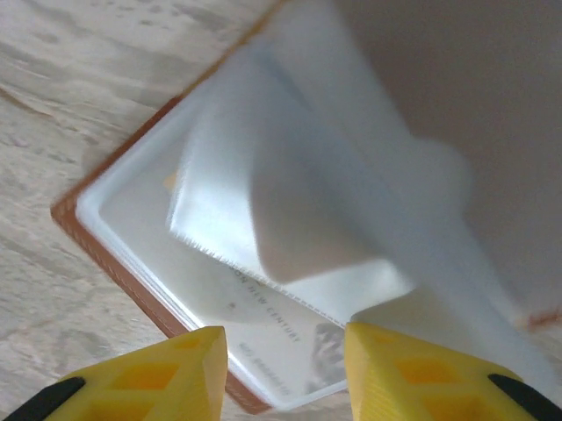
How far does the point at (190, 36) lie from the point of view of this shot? roughly 0.084 meters
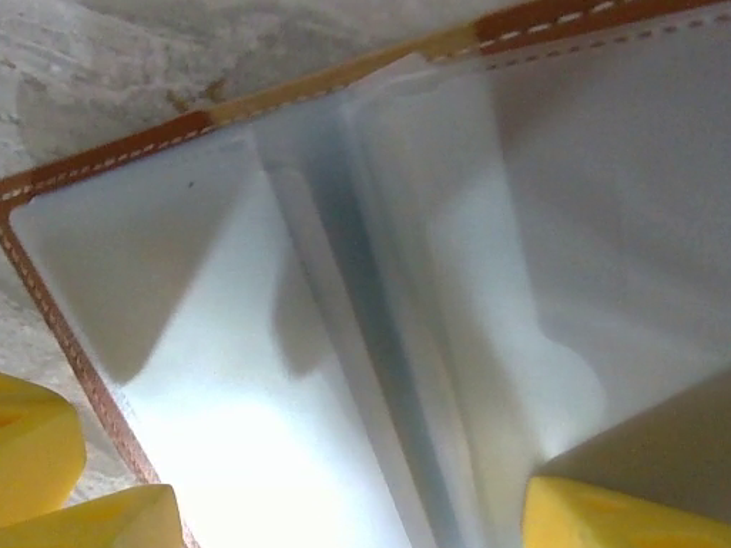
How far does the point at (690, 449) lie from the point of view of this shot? roughly 0.081 meters
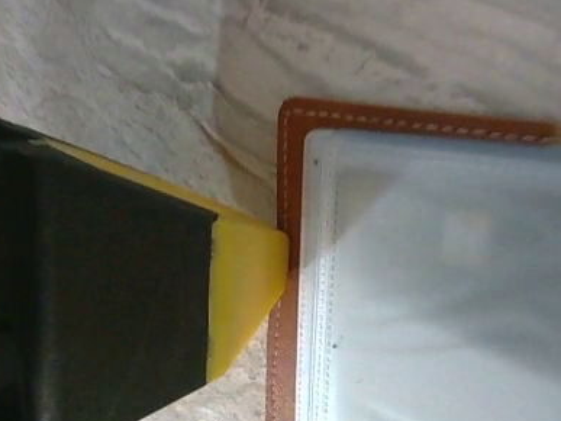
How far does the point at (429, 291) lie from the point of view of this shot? roughly 0.127 meters
